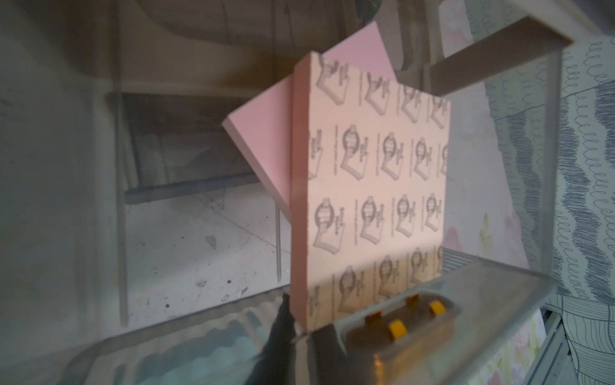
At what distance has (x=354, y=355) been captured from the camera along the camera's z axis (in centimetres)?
6.6

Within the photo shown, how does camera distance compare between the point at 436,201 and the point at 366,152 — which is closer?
the point at 366,152

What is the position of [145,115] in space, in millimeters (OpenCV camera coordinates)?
(-105, -44, 144)

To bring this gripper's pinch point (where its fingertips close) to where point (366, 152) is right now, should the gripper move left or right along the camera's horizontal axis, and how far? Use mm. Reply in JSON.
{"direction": "right", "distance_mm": 25}

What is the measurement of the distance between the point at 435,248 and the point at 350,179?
0.206 feet

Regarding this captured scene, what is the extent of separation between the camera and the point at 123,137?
0.138 m

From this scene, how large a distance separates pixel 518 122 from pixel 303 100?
1.891ft

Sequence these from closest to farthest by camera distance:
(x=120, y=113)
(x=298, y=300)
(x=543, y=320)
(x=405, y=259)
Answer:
(x=298, y=300) → (x=405, y=259) → (x=120, y=113) → (x=543, y=320)

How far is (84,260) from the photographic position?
12.4 centimetres

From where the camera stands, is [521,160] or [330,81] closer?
[330,81]

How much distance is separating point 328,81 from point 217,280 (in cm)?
14.3

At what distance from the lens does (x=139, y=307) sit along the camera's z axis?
0.132m

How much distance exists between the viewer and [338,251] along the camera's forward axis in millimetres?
78

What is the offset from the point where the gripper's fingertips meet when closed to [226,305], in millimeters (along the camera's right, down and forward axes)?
(-55, 29, 60)

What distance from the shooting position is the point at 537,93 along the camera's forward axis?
0.407m

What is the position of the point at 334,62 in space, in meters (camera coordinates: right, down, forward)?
(0.011, -0.042, 0.078)

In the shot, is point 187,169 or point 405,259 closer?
point 405,259

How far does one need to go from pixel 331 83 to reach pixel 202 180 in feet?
0.395

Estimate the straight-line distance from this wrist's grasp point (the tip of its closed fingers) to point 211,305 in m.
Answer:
0.089

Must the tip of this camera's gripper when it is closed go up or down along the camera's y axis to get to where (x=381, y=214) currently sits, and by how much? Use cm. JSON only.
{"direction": "up", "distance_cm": 4.0}

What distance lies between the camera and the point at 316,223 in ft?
0.243

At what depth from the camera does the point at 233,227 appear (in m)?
0.164

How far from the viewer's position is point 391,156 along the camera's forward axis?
0.302 ft

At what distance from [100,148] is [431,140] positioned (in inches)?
7.44

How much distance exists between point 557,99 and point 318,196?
22.54 inches

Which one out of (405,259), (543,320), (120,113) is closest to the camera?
(405,259)

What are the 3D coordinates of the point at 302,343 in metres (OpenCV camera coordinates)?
(0.000, 0.047, 0.070)
